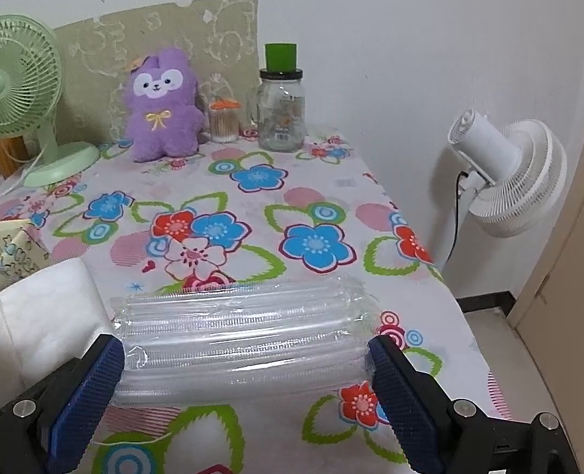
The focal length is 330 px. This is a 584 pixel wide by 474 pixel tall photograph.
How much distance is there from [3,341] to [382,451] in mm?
221

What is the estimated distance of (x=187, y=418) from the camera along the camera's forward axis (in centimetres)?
19.3

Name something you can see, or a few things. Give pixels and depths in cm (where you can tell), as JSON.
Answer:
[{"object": "purple plush toy", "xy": [164, 111], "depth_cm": 50.4}, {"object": "counter", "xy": [409, 297], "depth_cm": 29.9}, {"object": "glass jar", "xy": [283, 111]}, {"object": "green desk fan", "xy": [7, 87], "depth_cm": 32.3}]

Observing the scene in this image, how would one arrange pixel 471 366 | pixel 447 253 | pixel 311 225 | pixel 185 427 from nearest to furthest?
pixel 185 427 → pixel 471 366 → pixel 311 225 → pixel 447 253

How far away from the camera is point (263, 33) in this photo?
56.3cm

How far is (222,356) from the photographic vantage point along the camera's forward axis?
110 mm

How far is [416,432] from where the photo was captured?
0.07m

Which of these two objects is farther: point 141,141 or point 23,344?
point 141,141

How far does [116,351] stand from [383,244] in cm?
31.3

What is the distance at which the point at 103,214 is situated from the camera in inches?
15.52

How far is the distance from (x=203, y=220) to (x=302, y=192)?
0.460 ft

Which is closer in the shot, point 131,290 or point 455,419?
point 455,419

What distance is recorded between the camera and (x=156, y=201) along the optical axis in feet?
1.38

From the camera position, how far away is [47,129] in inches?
18.61

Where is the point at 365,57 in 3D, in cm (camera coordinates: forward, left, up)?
(61.6, -16.5, 37.3)

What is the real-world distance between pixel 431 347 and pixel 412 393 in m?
0.20

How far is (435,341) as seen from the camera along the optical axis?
0.26 m

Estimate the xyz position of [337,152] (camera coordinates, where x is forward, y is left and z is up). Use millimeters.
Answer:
(572, -83, 148)
